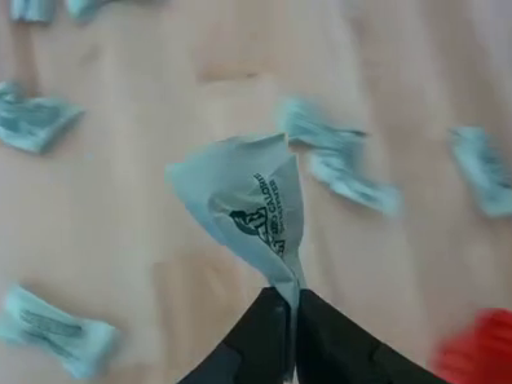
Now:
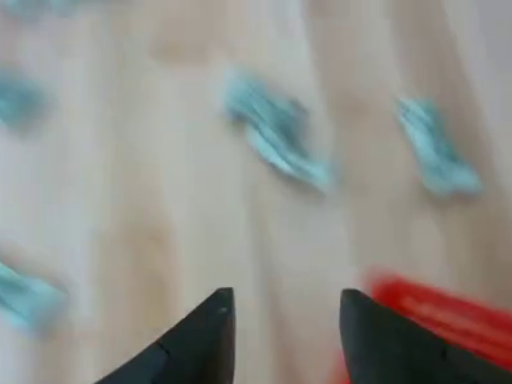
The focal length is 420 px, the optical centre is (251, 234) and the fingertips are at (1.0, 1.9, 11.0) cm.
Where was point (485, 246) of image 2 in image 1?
out of view
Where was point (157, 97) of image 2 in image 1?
[204, 119]
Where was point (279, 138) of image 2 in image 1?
[342, 165]
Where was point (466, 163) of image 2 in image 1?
out of view
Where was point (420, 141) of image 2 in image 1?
[473, 168]
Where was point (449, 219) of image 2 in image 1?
[500, 239]
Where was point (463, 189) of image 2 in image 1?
out of view
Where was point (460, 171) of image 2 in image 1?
[510, 195]
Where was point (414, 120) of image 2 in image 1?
[467, 148]
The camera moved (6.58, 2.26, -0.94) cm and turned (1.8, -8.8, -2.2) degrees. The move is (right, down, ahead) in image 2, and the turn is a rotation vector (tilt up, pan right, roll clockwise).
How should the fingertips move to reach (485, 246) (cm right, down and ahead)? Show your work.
Match in image 1: out of view, so can't triangulate
Depth ≈ 20.3 cm
Right of the camera = (x − centre x) × depth ÷ focal length = (485 − 251) × 20.3 ÷ 420 = 11.3 cm
Down from the camera = (y − centre y) × depth ÷ focal length = (246 − 234) × 20.3 ÷ 420 = 0.6 cm
Offset = (right, down, depth) − fingertips = (11.3, 0.6, 20.3) − (1.0, 1.9, 11.0) = (10.3, -1.3, 9.3) cm
Would the fingertips close on that exact spot? no
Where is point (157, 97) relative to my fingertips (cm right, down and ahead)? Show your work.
Match in image 1: (204, 119)
Lens distortion: small
With the camera's turn undone = (204, 119) rotated by (-1.8, 8.8, 2.2) degrees = (273, 133)
Disparity in x = 273 − 157 = 116 px
Pixels from centre = 273 − 251 = 22 px
Depth = (focal length × move right − pixels from centre × move ahead) ÷ disparity = (420 × 6.58 − 22 × (-0.94)) ÷ 116 = (2763.6 − (-20.68)) ÷ 116 = 2784.28 ÷ 116 = 24.0 cm
Right of the camera = (x − centre x) × depth ÷ focal length = (157 − 251) × 24.0 ÷ 420 = -5.4 cm
Down from the camera = (y − centre y) × depth ÷ focal length = (97 − 234) × 24.0 ÷ 420 = -7.8 cm
Offset = (right, down, depth) − fingertips = (-5.4, -7.8, 24.0) − (1.0, 1.9, 11.0) = (-6.4, -9.7, 13.0) cm
Would the fingertips close on that exact spot? no
